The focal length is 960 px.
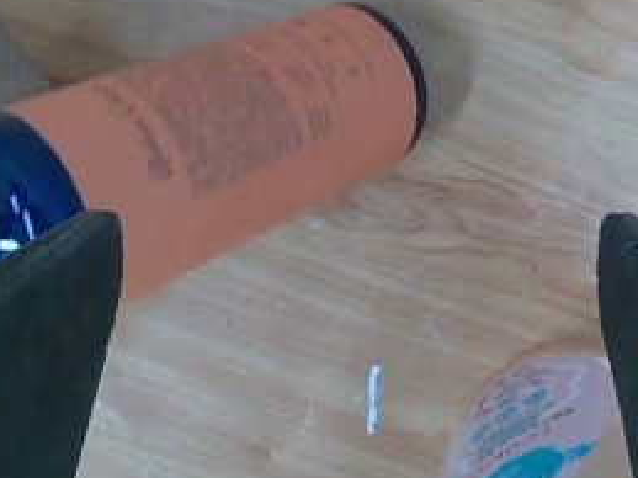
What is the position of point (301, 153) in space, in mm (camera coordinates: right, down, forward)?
(-4, -24, 266)

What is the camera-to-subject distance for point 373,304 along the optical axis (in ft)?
1.142

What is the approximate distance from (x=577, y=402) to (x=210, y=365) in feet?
0.467

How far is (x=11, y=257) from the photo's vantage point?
129 mm

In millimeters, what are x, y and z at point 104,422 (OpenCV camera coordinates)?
(-80, 68, 380)

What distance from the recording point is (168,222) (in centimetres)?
23.5

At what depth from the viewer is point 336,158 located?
0.913ft

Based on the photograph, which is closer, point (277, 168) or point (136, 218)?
point (136, 218)

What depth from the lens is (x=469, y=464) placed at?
290mm

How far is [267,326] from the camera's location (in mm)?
358

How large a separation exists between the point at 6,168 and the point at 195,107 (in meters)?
0.050

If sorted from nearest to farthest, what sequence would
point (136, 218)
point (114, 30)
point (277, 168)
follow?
point (136, 218) → point (277, 168) → point (114, 30)

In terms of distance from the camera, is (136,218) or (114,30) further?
(114,30)

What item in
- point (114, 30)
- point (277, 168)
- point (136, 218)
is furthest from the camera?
point (114, 30)

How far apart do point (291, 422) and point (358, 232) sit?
0.250 feet

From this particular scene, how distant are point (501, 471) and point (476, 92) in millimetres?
125

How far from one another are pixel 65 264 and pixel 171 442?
25.7cm

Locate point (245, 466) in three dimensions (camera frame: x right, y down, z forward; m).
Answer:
(-0.027, 0.083, 0.373)

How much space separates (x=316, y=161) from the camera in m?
0.271

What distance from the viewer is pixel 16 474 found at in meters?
0.118

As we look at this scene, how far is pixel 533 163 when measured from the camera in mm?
325

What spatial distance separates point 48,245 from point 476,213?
0.719ft
